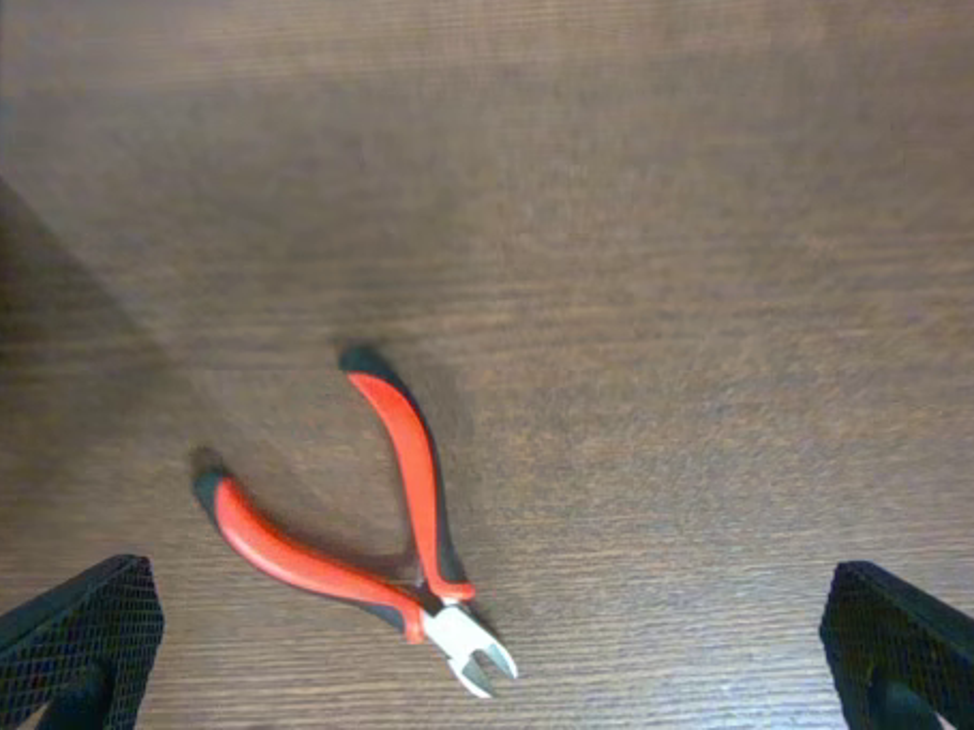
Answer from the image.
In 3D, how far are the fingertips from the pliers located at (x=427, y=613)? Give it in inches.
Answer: I'd put it at 4.7 inches.
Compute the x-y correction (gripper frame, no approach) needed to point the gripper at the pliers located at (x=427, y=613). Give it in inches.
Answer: You'd move 0.7 inches to the left and 3.4 inches down.
